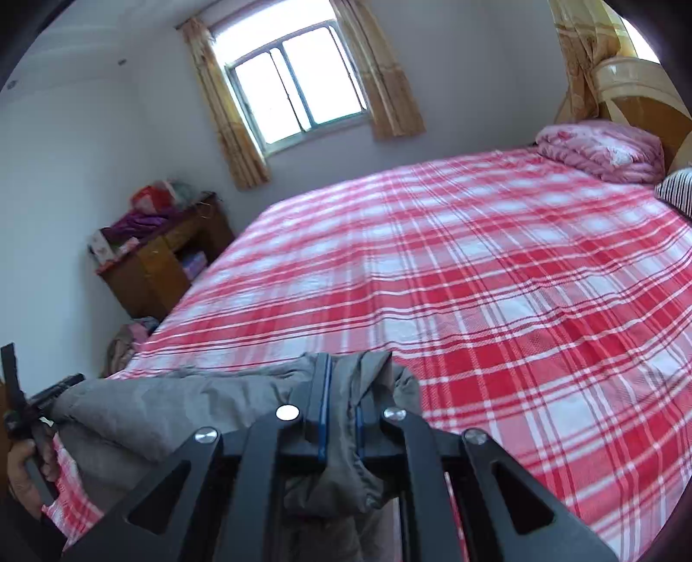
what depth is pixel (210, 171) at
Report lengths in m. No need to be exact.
2.06
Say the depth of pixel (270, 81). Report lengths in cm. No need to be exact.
164
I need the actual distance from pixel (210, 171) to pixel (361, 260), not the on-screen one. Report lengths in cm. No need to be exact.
223
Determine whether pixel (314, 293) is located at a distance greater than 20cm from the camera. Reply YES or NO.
YES
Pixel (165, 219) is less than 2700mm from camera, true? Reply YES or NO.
YES
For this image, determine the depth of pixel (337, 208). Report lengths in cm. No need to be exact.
91
